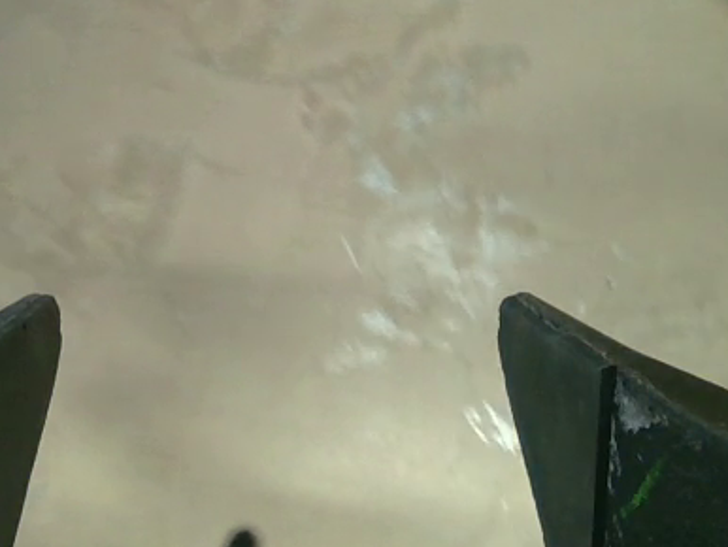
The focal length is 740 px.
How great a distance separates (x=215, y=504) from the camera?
37.2cm

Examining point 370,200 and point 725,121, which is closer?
point 725,121

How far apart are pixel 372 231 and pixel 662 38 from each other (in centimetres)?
14.9

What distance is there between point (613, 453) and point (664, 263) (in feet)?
0.662

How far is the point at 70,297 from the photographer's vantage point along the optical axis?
1.574 ft

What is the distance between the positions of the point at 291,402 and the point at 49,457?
18.9cm

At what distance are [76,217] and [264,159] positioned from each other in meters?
0.170

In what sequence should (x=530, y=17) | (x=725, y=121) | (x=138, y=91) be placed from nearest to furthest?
(x=725, y=121) < (x=530, y=17) < (x=138, y=91)

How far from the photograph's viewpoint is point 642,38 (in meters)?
0.313

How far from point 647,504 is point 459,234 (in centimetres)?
24.6

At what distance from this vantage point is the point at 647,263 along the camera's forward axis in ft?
0.956

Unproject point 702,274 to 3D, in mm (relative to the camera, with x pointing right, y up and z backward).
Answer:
(121, 0, -281)

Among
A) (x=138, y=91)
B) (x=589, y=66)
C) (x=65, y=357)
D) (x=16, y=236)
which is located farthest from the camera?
(x=16, y=236)

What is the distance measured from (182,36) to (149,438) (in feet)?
0.867

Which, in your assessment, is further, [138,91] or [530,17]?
[138,91]

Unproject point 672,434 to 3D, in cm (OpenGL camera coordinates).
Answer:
(3.5, -1.8, -9.0)

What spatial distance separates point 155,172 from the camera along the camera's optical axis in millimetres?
464

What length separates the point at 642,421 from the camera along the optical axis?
96mm

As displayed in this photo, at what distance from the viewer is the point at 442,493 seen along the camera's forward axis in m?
0.312

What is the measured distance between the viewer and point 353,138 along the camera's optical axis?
383mm

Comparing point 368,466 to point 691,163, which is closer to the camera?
point 691,163

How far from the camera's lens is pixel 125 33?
0.525 m

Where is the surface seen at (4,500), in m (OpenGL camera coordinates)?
(-0.059, -0.037, -0.117)
